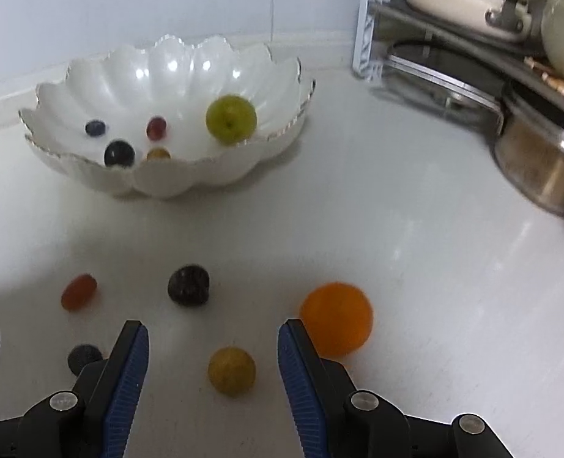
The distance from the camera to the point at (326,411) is 7.7 cm.
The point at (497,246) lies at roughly 30.3 cm from the camera.
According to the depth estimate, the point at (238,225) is 29.3 cm from the camera.
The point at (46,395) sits 17.6 cm from the camera.
